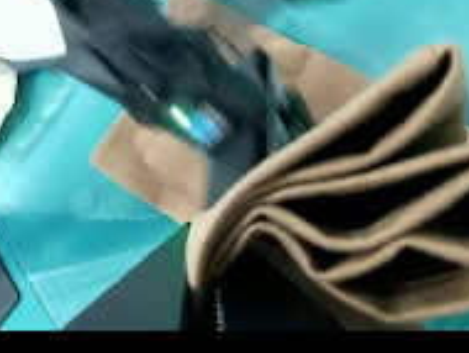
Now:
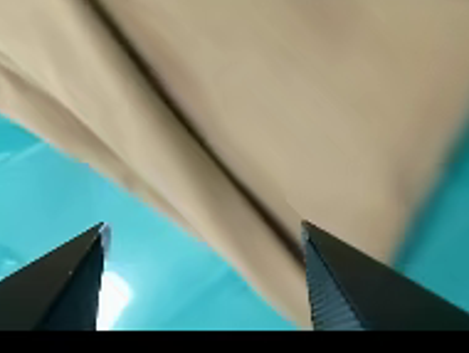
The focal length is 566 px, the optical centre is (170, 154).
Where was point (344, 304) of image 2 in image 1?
on the gripper
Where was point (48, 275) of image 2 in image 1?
on the gripper
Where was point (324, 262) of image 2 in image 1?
on the gripper
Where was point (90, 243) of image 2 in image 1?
on the gripper
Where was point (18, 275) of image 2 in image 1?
on the gripper
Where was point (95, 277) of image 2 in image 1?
on the gripper
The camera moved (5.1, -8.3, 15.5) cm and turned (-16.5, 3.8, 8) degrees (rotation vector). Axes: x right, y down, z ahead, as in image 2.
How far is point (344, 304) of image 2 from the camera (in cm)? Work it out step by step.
Match in image 1: it moves with the camera, so can't triangulate
Estimated depth ≈ 13.0 cm
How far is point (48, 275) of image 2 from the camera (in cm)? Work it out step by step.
Match in image 1: it moves with the camera, so can't triangulate
Estimated depth ≈ 12.8 cm
